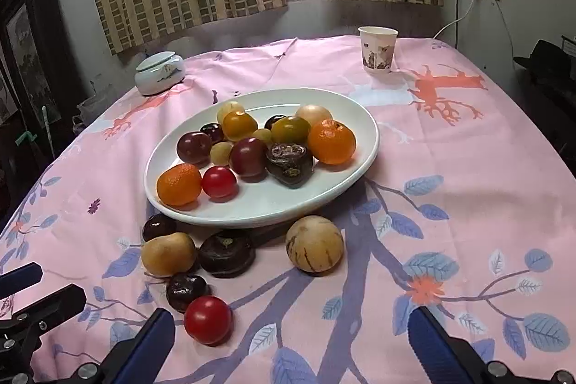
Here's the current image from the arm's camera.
Q1. To close the gap between the red cherry tomato near (x=208, y=316) and the speckled tan fruit near (x=315, y=246) by moving only the speckled tan fruit near (x=315, y=246), which way should the arm slide it in the image, left or right?
A1. left

Q2. Suppose I rotate this shot 90° counterclockwise to make it portrait. Will the red cherry tomato near (x=208, y=316) sit lower or higher in the frame than the speckled tan fruit near (x=315, y=246)?
A2. lower

Q3. With y measured upward from the image's bottom edge, is the y of the speckled tan fruit near (x=315, y=246) less than the y of the red cherry tomato near (x=208, y=316)?
A3. no

